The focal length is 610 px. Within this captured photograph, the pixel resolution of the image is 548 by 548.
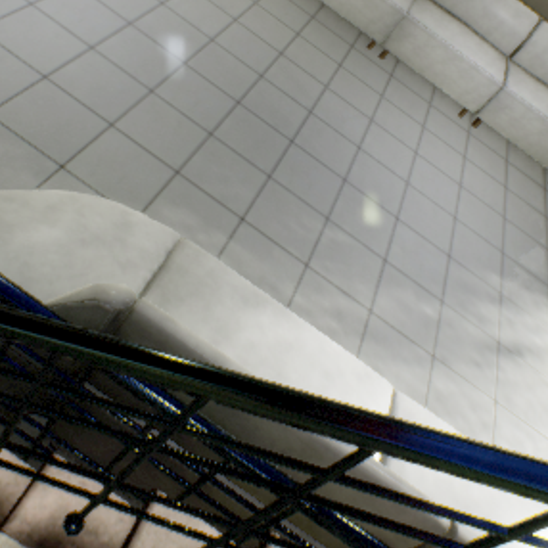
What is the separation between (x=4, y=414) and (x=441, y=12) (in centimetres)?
550

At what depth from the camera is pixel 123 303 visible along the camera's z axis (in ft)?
6.15

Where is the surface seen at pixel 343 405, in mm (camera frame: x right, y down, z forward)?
(128, 223, 1182)

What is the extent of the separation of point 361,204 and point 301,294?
1110mm

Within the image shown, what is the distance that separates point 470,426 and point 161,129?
2.65 metres

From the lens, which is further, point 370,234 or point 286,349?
point 370,234

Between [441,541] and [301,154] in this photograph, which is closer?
[441,541]

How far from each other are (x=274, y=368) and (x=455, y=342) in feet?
6.78

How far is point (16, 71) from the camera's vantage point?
3.55 m

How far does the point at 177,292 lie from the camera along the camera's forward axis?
2.58 m

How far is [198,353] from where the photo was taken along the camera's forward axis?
191 centimetres

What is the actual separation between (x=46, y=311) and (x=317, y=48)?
442 centimetres

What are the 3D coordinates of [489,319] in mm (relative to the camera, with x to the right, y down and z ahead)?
(1576, 289, 4601)

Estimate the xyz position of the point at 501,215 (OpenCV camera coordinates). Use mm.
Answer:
(2062, -555, 5519)

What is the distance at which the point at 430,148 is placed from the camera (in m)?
5.55

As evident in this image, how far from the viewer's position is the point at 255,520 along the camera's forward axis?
152cm

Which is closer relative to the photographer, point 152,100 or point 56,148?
point 56,148

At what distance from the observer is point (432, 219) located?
493 cm

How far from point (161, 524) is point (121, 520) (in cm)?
34

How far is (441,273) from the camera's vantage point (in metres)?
4.61

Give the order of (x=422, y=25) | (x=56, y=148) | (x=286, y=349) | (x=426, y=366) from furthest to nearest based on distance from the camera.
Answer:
(x=422, y=25)
(x=426, y=366)
(x=56, y=148)
(x=286, y=349)

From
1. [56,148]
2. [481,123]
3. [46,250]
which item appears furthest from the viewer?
[481,123]

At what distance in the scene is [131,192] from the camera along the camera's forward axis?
11.6ft
